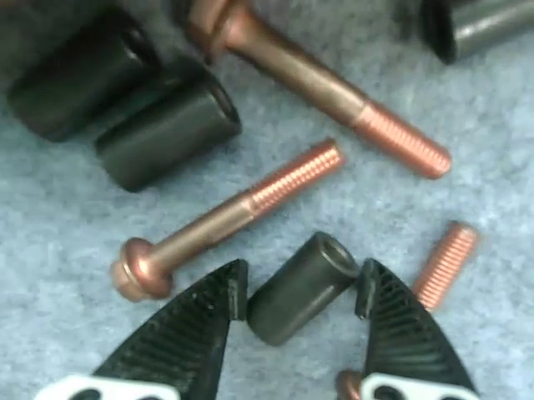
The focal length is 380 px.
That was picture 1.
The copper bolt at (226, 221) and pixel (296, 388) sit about 2.9 in from each other.
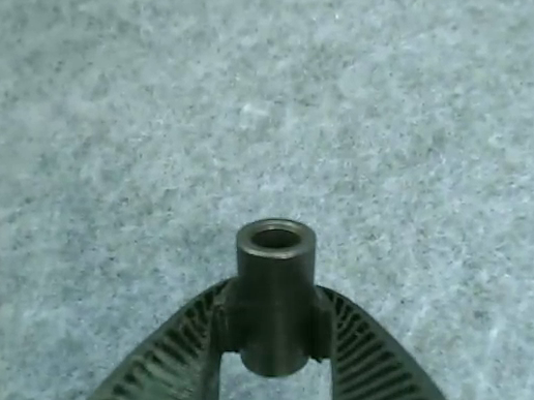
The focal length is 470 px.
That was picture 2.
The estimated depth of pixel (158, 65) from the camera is 7.2 in.
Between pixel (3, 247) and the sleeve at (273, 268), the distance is 4.9 in.
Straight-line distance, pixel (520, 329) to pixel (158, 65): 6.1 in.
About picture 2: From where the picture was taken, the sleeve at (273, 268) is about 4.1 in away.
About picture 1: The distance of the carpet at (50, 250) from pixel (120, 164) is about 2.0 in.
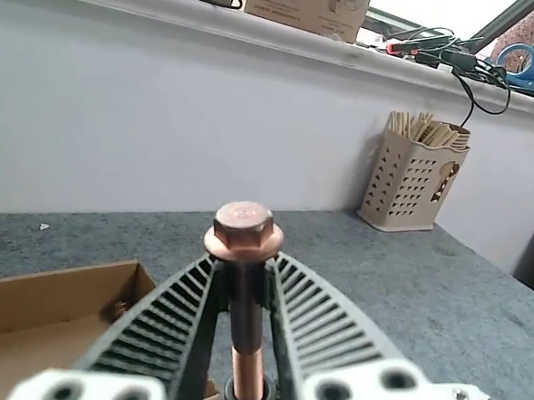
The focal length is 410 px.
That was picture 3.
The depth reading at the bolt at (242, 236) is 4.5 in.
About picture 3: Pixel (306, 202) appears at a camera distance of 26.4 in.
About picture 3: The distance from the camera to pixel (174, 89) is 18.6 in.
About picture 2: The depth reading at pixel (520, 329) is 5.2 in.
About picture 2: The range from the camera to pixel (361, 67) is 6.4 in.
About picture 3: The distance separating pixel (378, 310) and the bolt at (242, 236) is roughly 16.1 in.
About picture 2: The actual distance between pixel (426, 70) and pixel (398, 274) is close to 2.8 in.
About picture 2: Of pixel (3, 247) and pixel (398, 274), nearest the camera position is pixel (398, 274).
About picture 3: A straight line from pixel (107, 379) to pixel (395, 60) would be 24.3 in long.
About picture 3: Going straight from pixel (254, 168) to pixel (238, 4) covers 8.5 in.
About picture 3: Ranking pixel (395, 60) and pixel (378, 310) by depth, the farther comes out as pixel (395, 60).
